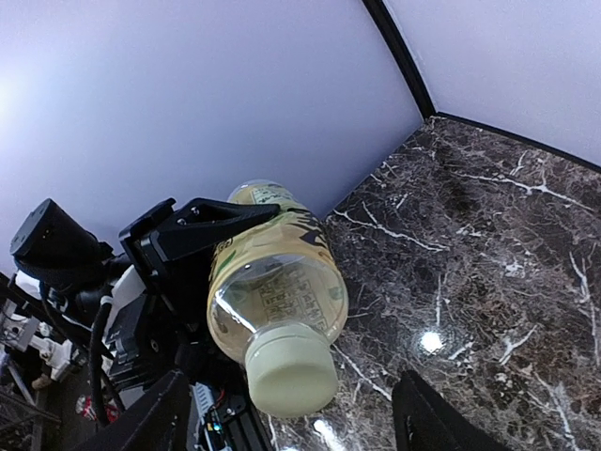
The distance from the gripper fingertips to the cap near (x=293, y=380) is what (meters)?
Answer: 0.003 meters
